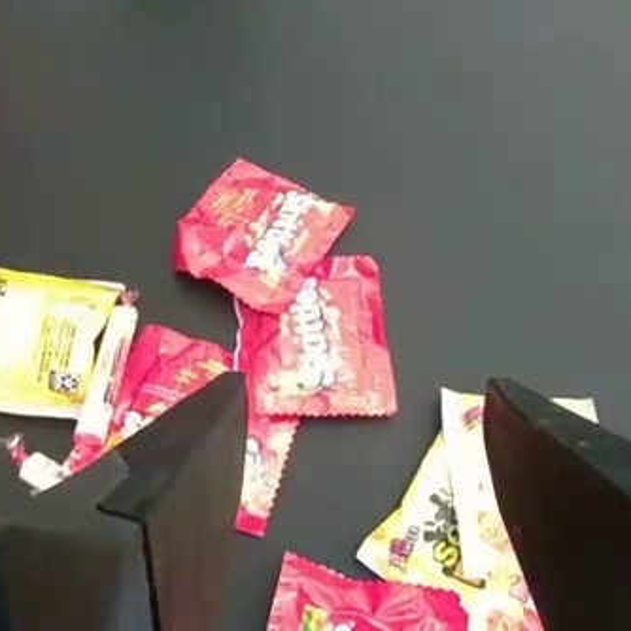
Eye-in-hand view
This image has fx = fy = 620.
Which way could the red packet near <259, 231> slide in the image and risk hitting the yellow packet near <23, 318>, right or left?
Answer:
left
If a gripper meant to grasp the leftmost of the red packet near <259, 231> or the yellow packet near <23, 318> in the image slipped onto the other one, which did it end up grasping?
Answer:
the red packet
